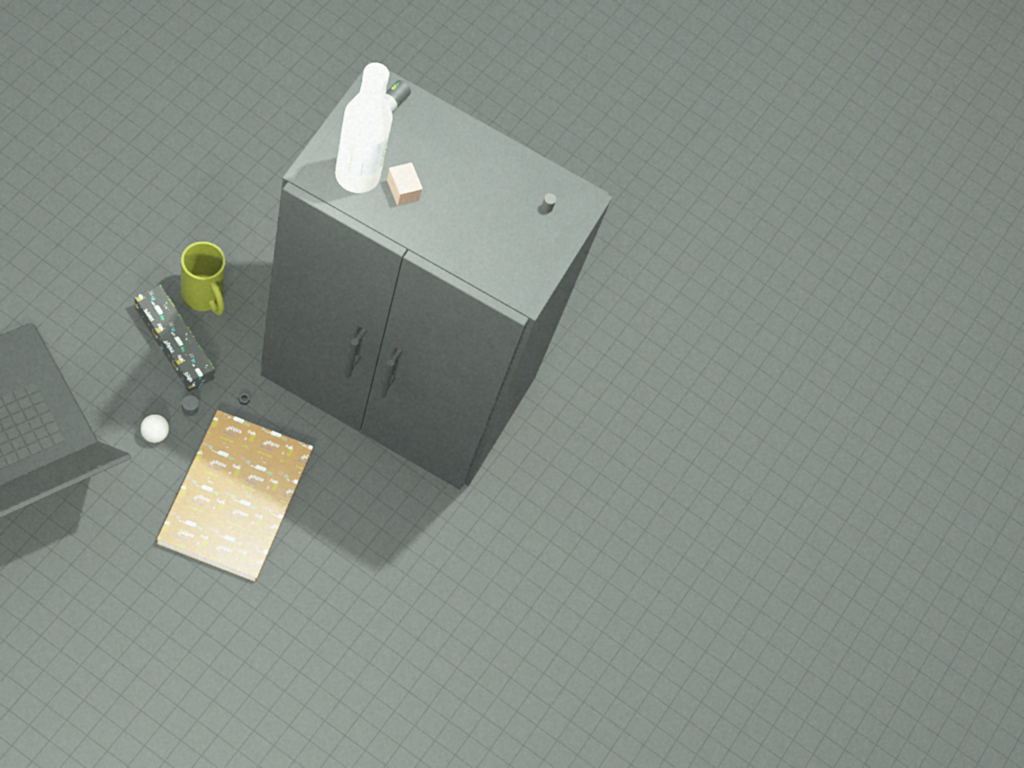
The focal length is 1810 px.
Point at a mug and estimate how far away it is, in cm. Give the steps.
Position in the image: (203, 277)
Endpoints: (203, 242), (203, 310)
Size in the image = 310 − 242 = 68 px
True size ≈ 11.2 cm
Distance from the camera = focal length × true size ÷ size in the image = 1810 × 11.2 ÷ 68 = 298.1 cm
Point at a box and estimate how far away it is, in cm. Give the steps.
Position in the image: (174, 338)
Endpoints: (145, 292), (203, 383)
Size in the image = √((203 − 145)² + (383 − 292)²) = 108 px
True size ≈ 18.1 cm
Distance from the camera = focal length × true size ÷ size in the image = 1810 × 18.1 ÷ 108 = 303.3 cm
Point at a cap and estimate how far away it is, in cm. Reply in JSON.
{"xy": [190, 405], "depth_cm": 284.7}
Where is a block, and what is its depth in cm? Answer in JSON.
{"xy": [404, 184], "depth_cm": 241.0}
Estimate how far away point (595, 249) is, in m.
3.13
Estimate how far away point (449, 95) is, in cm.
321.6
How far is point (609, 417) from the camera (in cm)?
299.3
